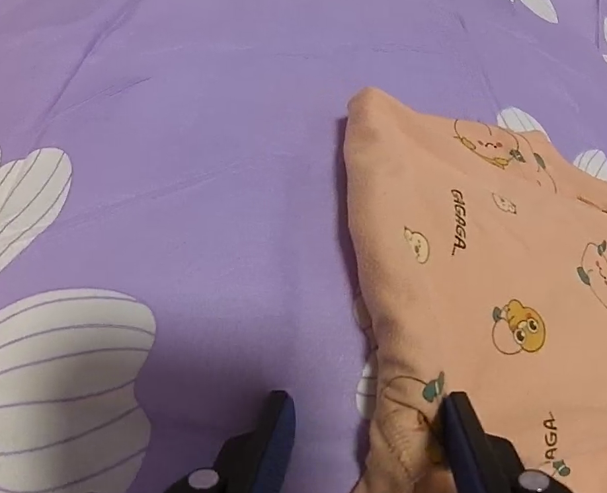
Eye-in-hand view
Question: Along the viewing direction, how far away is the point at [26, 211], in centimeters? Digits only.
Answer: 13.0

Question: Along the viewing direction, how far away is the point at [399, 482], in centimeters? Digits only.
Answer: 9.7

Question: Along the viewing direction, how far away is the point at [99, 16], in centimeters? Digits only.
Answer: 19.9

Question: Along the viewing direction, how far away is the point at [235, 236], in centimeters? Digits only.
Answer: 14.3

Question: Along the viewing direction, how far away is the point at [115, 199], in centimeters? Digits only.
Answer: 14.1

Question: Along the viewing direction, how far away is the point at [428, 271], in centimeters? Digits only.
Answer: 13.4

